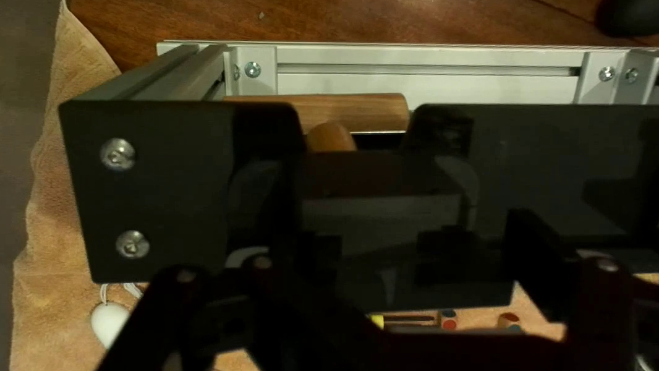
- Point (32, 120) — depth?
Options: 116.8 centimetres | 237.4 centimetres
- 116.8 centimetres
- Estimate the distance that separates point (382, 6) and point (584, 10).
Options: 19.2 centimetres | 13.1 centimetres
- 19.2 centimetres
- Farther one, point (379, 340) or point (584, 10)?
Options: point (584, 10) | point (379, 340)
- point (584, 10)
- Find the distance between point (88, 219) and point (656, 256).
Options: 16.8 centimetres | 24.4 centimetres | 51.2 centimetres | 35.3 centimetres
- 24.4 centimetres
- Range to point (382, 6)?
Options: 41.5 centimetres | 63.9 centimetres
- 41.5 centimetres
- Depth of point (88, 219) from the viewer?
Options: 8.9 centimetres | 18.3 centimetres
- 18.3 centimetres
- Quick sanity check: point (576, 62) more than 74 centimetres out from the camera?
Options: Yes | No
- No
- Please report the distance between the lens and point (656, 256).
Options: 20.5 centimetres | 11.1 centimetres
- 20.5 centimetres
